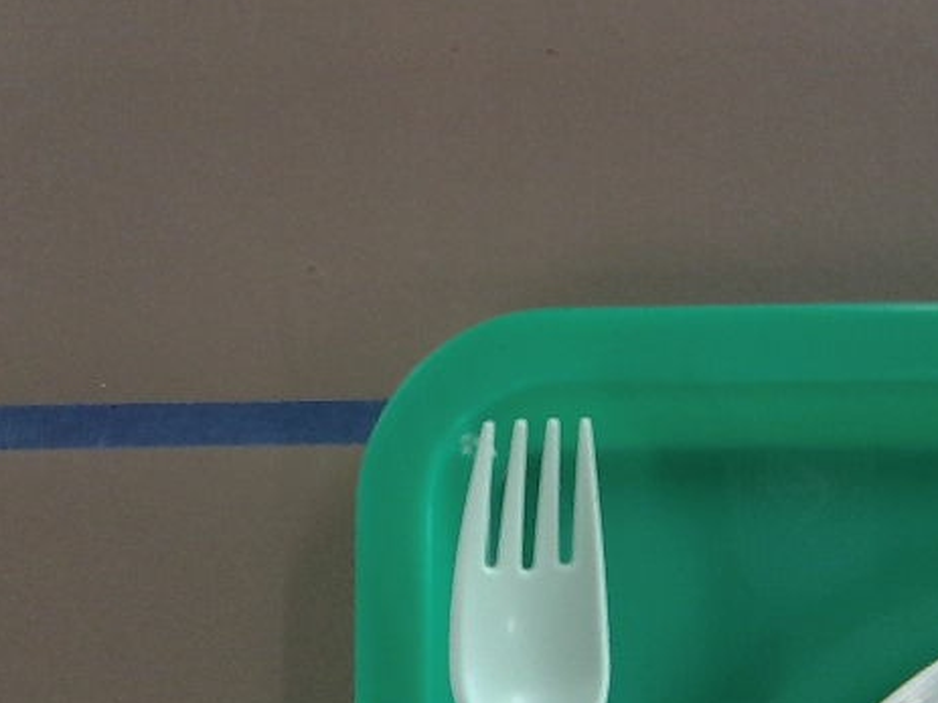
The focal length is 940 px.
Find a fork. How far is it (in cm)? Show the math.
Pixel: (529, 622)
Edge pixels: (452, 687), (606, 687)
Size in the image = 606 − 452 = 154 px
Actual size ≈ 2.5 cm
Distance = focal length × actual size ÷ size in the image = 940 × 2.5 ÷ 154 = 15.3 cm
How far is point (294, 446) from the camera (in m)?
0.207
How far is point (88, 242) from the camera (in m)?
0.210
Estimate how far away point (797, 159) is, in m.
0.206
